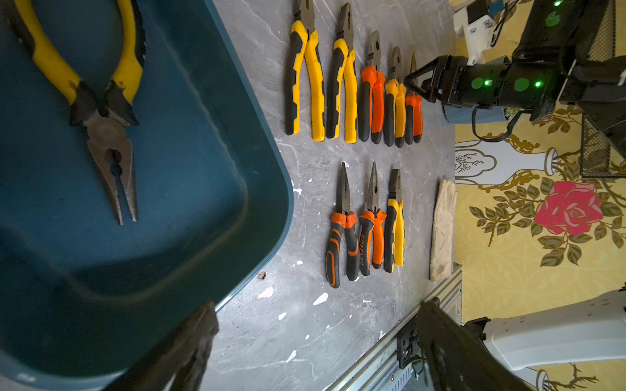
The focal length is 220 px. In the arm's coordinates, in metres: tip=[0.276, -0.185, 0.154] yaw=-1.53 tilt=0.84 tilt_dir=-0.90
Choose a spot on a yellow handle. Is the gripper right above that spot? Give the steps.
Yellow handle: at (349, 72)
Spot straight below the gripper: (213, 248)
Offset right in the image ≈ 0.178 m
Offset up in the image ≈ 0.200 m
Image right, in the arm's axes = (cos(yaw), sin(yaw)) = (cos(-1.53), sin(-1.53)) = (0.041, -0.999)
Image up, in the arm's axes = (-sin(yaw), cos(yaw)) = (0.999, 0.041)
Move = offset right * image right + offset up * image up = 0.178 * (0.041, -0.999) + 0.200 * (0.999, 0.041) = (0.207, -0.170) m
Target = tip + move = (0.276, -0.185) + (0.207, -0.170) = (0.483, -0.355) m
Length of the move = sqrt(0.207^2 + (-0.170)^2) = 0.268 m
Lined up (within 0.02 m)? 0.268 >= 0.02, so no
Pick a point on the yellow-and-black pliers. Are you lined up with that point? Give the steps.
Yellow-and-black pliers: at (344, 53)
Spot straight below the gripper: (213, 248)
Offset right in the image ≈ 0.164 m
Offset up in the image ≈ 0.218 m
Image right, in the arm's axes = (cos(yaw), sin(yaw)) = (cos(-1.53), sin(-1.53)) = (0.041, -0.999)
Image up, in the arm's axes = (-sin(yaw), cos(yaw)) = (0.999, 0.041)
Move = offset right * image right + offset up * image up = 0.164 * (0.041, -0.999) + 0.218 * (0.999, 0.041) = (0.225, -0.155) m
Target = tip + move = (0.276, -0.185) + (0.225, -0.155) = (0.501, -0.340) m
Length of the move = sqrt(0.225^2 + (-0.155)^2) = 0.273 m
Lined up (within 0.02 m)? 0.273 >= 0.02, so no
